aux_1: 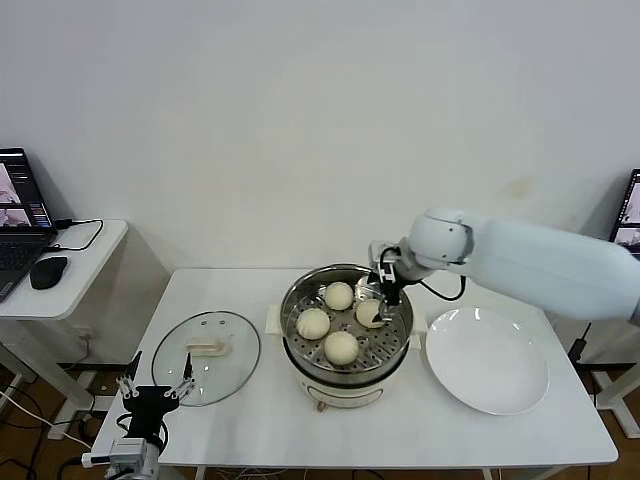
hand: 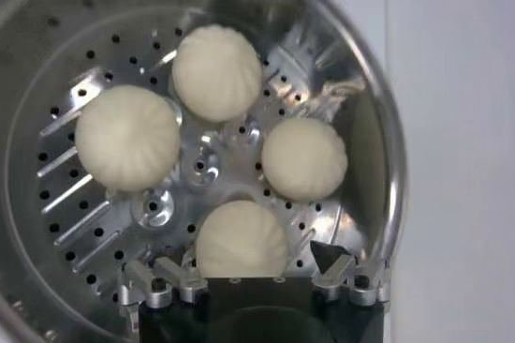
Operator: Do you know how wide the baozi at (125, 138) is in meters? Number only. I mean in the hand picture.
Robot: 0.070
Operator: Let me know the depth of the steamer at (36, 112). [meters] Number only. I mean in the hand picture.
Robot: 0.229
